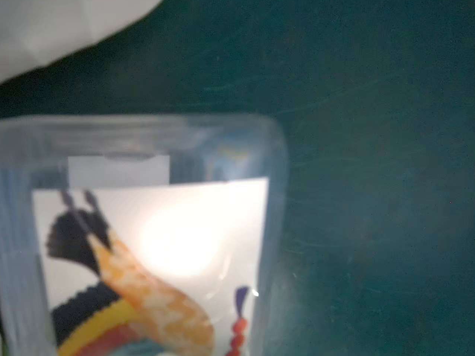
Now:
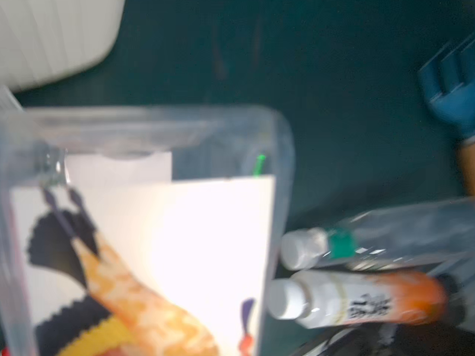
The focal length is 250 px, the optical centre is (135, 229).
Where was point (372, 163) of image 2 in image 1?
out of view
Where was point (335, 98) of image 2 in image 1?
out of view
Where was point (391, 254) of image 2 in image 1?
out of view
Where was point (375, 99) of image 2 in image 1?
out of view
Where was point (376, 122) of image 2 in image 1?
out of view
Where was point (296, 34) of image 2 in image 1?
out of view
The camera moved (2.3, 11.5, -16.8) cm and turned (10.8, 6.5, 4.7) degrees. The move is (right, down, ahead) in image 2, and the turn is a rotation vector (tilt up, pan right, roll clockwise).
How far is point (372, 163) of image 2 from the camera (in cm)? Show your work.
Match in image 1: out of view, so can't triangulate
Depth by eye ≈ 31.7 cm
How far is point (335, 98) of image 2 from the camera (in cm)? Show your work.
Match in image 1: out of view, so can't triangulate
Depth by eye ≈ 30.3 cm
